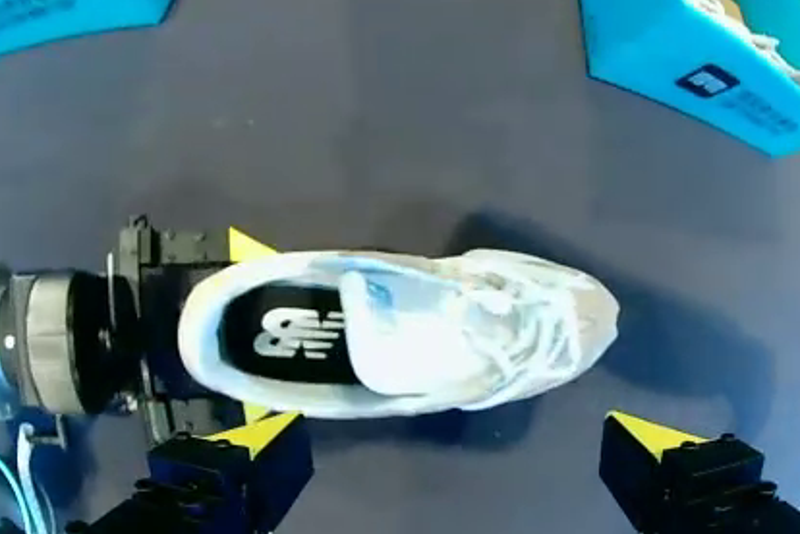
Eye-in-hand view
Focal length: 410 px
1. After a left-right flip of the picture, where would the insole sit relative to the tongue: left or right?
Right
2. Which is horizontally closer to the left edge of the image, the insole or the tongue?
The insole
